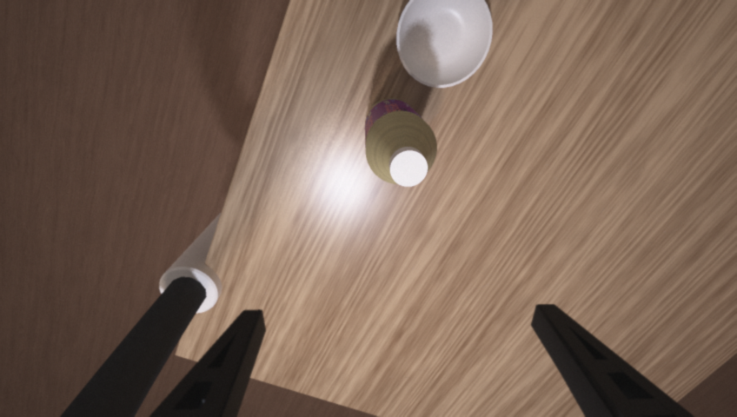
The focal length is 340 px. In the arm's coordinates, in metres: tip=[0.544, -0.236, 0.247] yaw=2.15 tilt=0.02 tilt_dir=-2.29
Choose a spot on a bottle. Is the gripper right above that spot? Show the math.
Bottle: at (395, 137)
Going straight down, the gripper lands at: (374, 138)
Offset right in the picture ~ 0.017 m
Offset up in the picture ~ 0.004 m
Picture right, in the arm's axes = (cos(yaw), sin(yaw)) = (cos(2.15), sin(2.15)) = (-0.547, 0.837)
Picture up, in the arm's axes = (-sin(yaw), cos(yaw)) = (-0.837, -0.547)
Move = offset right * picture right + offset up * picture up = 0.017 * (-0.547, 0.837) + 0.004 * (-0.837, -0.547) = (-0.013, 0.012) m
New position = tip + move = (0.544, -0.236) + (-0.013, 0.012) = (0.531, -0.224) m
Length of the move = sqrt((-0.013)**2 + 0.012**2) = 0.018 m
Lined up (within 0.02 m)? 0.018 < 0.02, so yes
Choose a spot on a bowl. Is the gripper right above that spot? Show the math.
Bowl: at (443, 40)
Going straight down, the gripper lands at: (374, 138)
Offset right in the picture ~ 0.087 m
Offset up in the picture ~ 0.087 m
Picture right, in the arm's axes = (cos(yaw), sin(yaw)) = (cos(2.15), sin(2.15)) = (-0.547, 0.837)
Picture up, in the arm's axes = (-sin(yaw), cos(yaw)) = (-0.837, -0.547)
Move = offset right * picture right + offset up * picture up = 0.087 * (-0.547, 0.837) + 0.087 * (-0.837, -0.547) = (-0.120, 0.025) m
New position = tip + move = (0.544, -0.236) + (-0.120, 0.025) = (0.424, -0.211) m
Length of the move = sqrt((-0.120)**2 + 0.025**2) = 0.123 m
Lined up (within 0.02 m)? 0.123 >= 0.02, so no
